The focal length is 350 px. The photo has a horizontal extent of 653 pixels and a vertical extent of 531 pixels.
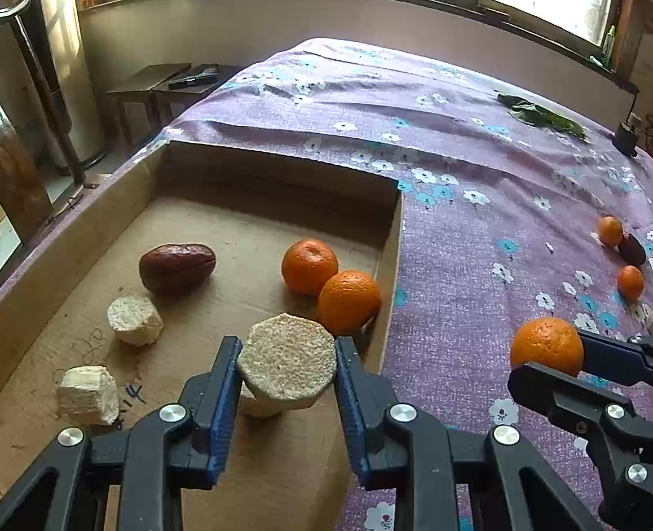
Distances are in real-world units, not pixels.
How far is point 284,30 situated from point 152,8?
0.683m

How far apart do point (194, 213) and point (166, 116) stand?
129.5 cm

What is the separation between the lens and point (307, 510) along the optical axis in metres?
0.131

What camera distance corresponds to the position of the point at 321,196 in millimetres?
270

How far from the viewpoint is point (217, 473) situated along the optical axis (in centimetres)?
6.7

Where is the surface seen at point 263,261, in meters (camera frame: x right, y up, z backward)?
(-0.042, 0.003, -0.231)

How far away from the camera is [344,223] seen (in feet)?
0.873

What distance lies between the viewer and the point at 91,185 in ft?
2.241

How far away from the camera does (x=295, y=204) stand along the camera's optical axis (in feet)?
0.897

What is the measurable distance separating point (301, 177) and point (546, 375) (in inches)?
8.58

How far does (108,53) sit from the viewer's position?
131.9 cm

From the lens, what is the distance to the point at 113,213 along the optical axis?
0.223m

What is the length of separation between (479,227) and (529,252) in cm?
5.3

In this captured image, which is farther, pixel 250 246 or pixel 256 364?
pixel 250 246

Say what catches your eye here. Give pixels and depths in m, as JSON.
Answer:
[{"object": "pale round chunk", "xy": [287, 364], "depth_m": 0.106}, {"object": "red date", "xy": [176, 266], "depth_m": 0.186}, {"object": "cardboard tray", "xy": [393, 265], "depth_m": 0.202}]

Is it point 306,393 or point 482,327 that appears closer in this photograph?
point 306,393

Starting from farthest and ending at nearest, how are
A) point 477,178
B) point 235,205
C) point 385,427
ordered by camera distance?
1. point 477,178
2. point 235,205
3. point 385,427

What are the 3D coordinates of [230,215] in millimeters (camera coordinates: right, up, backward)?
(-74, 38, -259)
